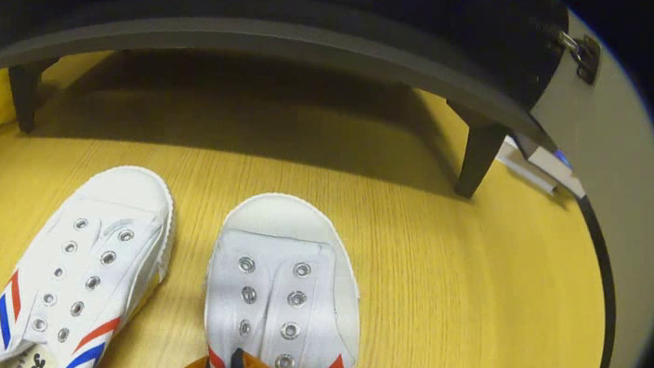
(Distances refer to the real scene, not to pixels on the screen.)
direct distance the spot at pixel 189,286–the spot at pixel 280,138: 16.4 cm.
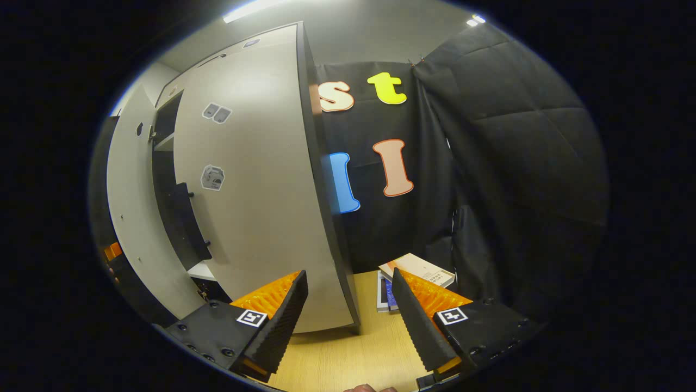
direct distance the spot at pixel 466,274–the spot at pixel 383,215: 60.1 cm.
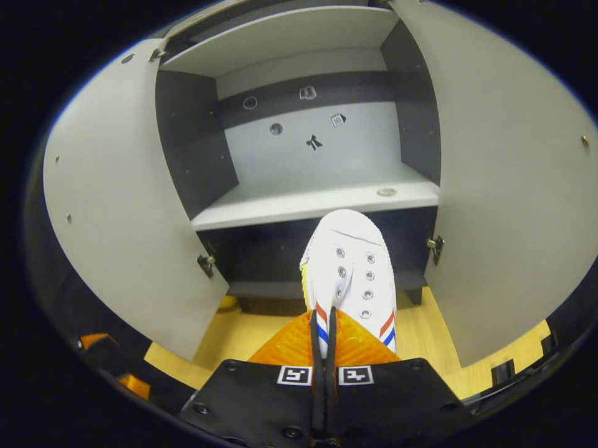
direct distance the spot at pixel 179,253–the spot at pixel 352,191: 34.7 cm.
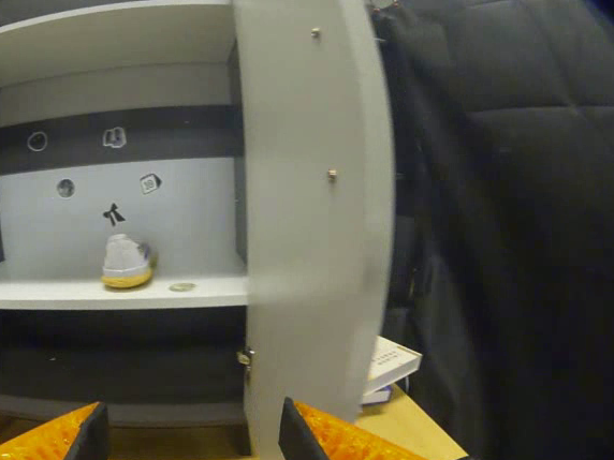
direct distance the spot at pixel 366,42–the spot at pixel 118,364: 60.6 cm.
